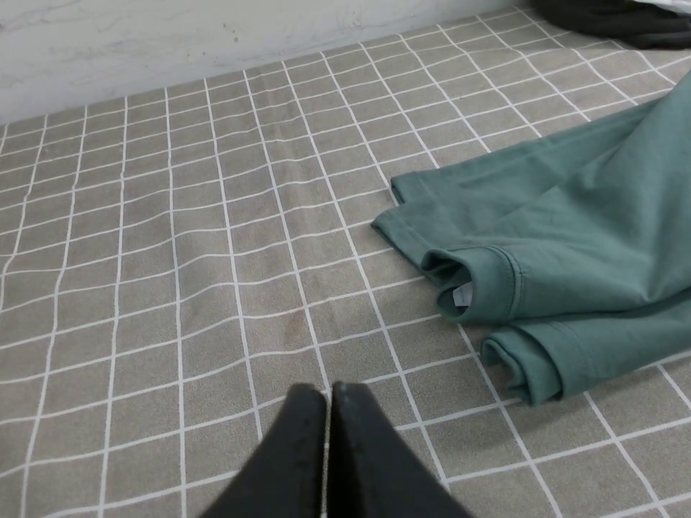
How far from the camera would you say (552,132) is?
584 mm

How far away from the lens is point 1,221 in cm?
60.8

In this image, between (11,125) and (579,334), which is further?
(11,125)

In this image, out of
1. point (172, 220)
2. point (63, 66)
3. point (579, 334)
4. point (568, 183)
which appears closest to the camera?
point (579, 334)

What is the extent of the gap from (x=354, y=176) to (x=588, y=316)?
262 mm

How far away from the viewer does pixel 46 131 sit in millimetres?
741

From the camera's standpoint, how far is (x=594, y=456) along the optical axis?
354 mm

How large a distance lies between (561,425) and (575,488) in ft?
0.123

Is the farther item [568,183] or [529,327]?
[568,183]

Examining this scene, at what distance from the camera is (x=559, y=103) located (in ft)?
2.026

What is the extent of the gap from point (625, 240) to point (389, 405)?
0.183m

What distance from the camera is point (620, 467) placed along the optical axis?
34.7 cm

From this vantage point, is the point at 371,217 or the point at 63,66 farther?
the point at 63,66

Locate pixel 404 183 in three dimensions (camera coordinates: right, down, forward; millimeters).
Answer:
(49, -64, 551)

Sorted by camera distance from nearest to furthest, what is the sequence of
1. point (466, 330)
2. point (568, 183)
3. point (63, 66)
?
point (466, 330) → point (568, 183) → point (63, 66)

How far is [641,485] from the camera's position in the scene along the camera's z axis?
1.114 feet

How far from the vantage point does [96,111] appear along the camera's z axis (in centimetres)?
76.1

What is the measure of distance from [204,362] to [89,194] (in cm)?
27.3

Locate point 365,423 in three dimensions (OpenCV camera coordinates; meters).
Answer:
(0.003, 0.025, 0.098)

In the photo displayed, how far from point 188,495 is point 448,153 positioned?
1.198 feet

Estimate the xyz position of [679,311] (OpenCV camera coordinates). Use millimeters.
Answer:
(190, 30, 383)

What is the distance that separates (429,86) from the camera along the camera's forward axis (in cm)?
68.3

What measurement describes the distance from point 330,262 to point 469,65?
32.6cm
